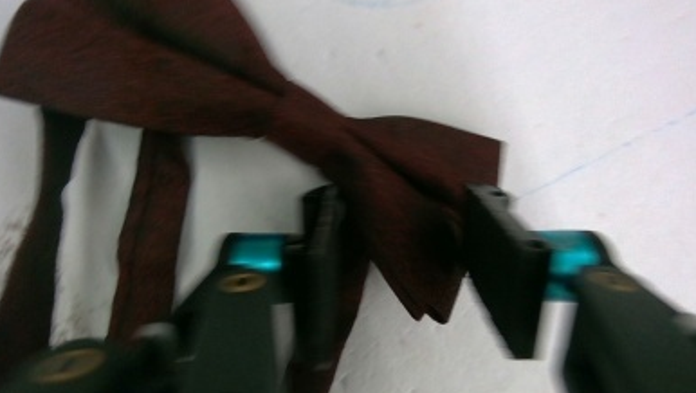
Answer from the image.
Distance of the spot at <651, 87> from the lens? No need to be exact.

135 mm

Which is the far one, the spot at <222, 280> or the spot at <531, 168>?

The spot at <531, 168>

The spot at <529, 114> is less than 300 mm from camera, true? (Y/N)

Y

